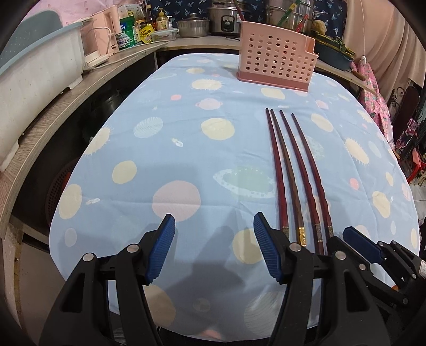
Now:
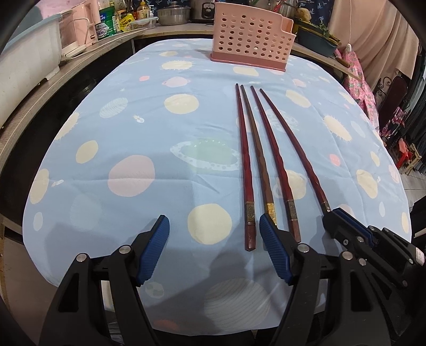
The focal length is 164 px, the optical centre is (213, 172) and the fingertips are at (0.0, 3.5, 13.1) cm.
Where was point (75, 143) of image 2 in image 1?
[109, 162]
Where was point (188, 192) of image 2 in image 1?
[232, 218]
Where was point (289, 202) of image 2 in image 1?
[316, 226]
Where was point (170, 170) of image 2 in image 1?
[215, 197]
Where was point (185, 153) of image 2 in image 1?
[227, 180]
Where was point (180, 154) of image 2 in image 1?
[223, 182]
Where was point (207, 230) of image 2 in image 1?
[249, 251]
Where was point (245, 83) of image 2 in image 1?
[274, 107]
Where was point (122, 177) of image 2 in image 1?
[167, 202]
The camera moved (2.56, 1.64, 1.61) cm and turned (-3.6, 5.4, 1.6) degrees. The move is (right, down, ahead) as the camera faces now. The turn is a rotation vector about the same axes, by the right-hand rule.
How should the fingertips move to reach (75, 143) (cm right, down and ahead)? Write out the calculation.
Same point in image 1: (109, 162)
Lens distortion: too large to triangulate
Depth ≈ 15.5 cm
Right of the camera ≈ -18.1 cm
Down from the camera ≈ -3.8 cm
From the fingertips = (right, down, depth) - fingertips = (-18.1, -3.8, 15.5) - (0.0, 3.5, 13.1) = (-18.1, -7.3, 2.4) cm
Is that point where the fingertips would close? no
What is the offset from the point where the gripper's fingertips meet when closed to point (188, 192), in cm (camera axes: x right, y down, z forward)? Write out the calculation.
Same point in image 1: (232, 218)
Lens distortion: small
Corrected for the turn = (232, 218) rotated by (3.6, -5.4, -1.6) degrees = (217, 206)
Disparity in x = 217 - 188 = 29 px
Pixels from centre = 217 - 213 = 4 px
Depth = (focal length * move right - pixels from centre * move ahead) / disparity = (164 * 2.56 - 4 * 1.61) / 29 = (419.84 - 6.44) / 29 = 413.4 / 29 = 14.3 cm
Right of the camera = (x - centre x) * depth / focal length = (188 - 213) * 14.3 / 164 = -2.2 cm
Down from the camera = (y - centre y) * depth / focal length = (192 - 172) * 14.3 / 164 = 1.7 cm
From the fingertips = (right, down, depth) - fingertips = (-2.2, 1.7, 14.3) - (0.0, 3.5, 13.1) = (-2.2, -1.8, 1.2) cm
Is that point where the fingertips would close? no
